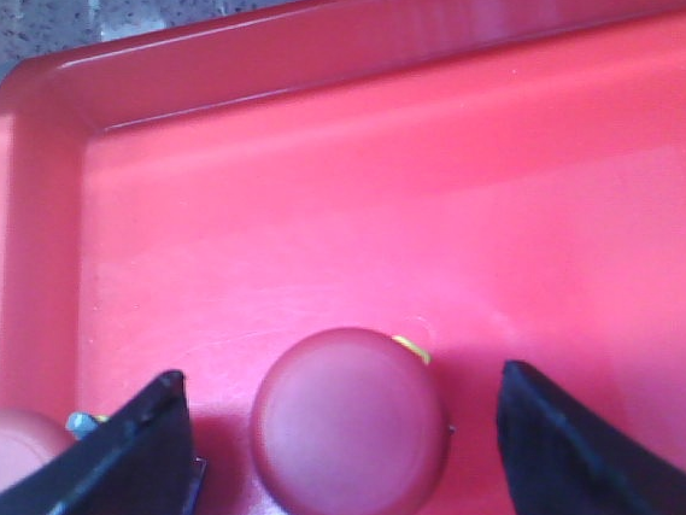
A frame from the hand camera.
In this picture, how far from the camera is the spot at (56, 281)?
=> 8.1 inches
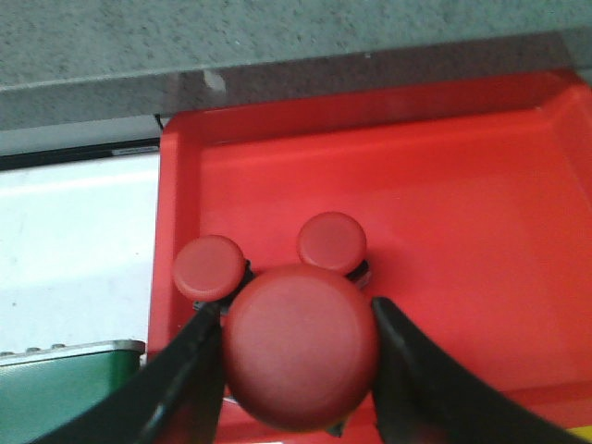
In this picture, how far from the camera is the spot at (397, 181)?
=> 13.8 inches
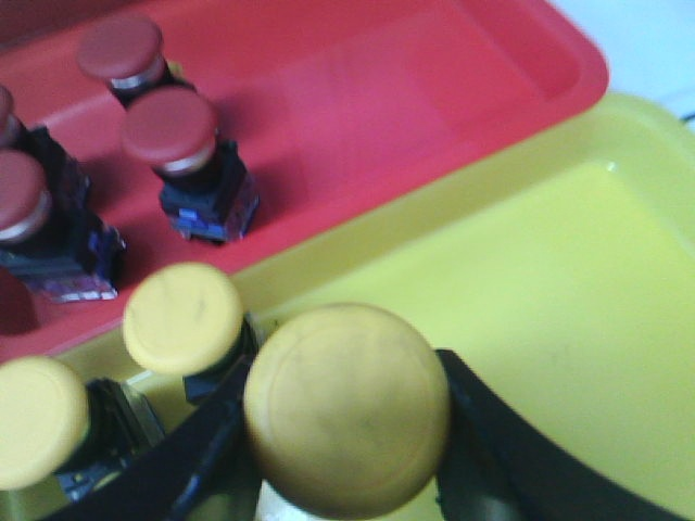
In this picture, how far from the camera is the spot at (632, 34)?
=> 12.4 inches
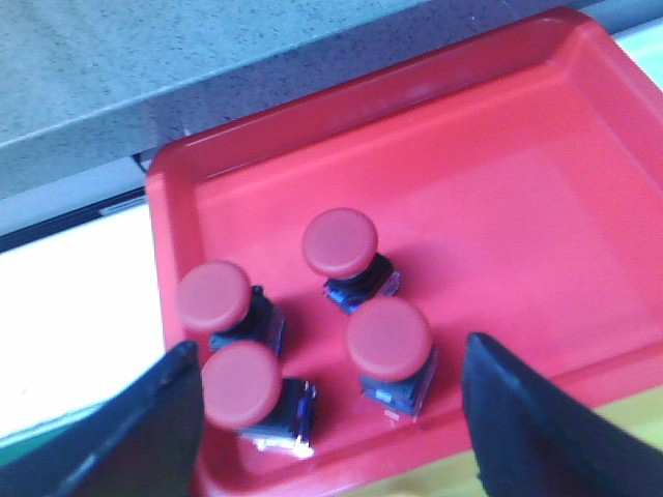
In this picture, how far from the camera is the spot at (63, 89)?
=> 12.6 inches
